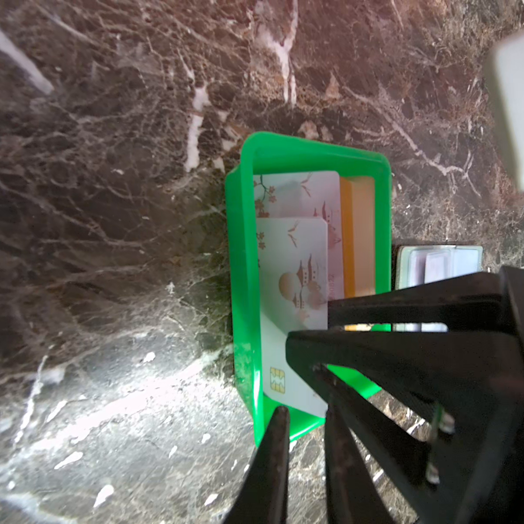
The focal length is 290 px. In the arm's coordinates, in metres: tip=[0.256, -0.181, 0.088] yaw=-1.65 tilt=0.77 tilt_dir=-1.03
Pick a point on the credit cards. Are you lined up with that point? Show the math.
Credit cards: at (302, 194)
Going straight down, the gripper lands at: (209, 351)
Offset right in the picture ≈ 0.033 m
Offset up in the picture ≈ 0.075 m
Picture right, in the arm's axes = (cos(yaw), sin(yaw)) = (cos(-1.65), sin(-1.65)) = (-0.079, -0.997)
Picture up, in the arm's axes = (-sin(yaw), cos(yaw)) = (0.997, -0.079)
Move = offset right × picture right + offset up × picture up = 0.033 × (-0.079, -0.997) + 0.075 × (0.997, -0.079) = (0.072, -0.039) m
Target = tip + move = (0.256, -0.181) + (0.072, -0.039) = (0.328, -0.220) m
Length of the move = √(0.072² + (-0.039)²) = 0.082 m
Lined up (within 0.02 m)? 0.082 ≥ 0.02, so no
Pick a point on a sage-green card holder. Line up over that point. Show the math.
Sage-green card holder: at (438, 261)
Going straight down, the gripper lands at: (209, 351)
Offset right in the picture ≈ 0.202 m
Offset up in the picture ≈ 0.036 m
Picture right, in the arm's axes = (cos(yaw), sin(yaw)) = (cos(-1.65), sin(-1.65)) = (-0.079, -0.997)
Picture up, in the arm's axes = (-sin(yaw), cos(yaw)) = (0.997, -0.079)
Move = offset right × picture right + offset up × picture up = 0.202 × (-0.079, -0.997) + 0.036 × (0.997, -0.079) = (0.020, -0.204) m
Target = tip + move = (0.256, -0.181) + (0.020, -0.204) = (0.276, -0.385) m
Length of the move = √(0.020² + (-0.204)²) = 0.205 m
Lined up before moving (within 0.02 m)? 0.205 ≥ 0.02, so no
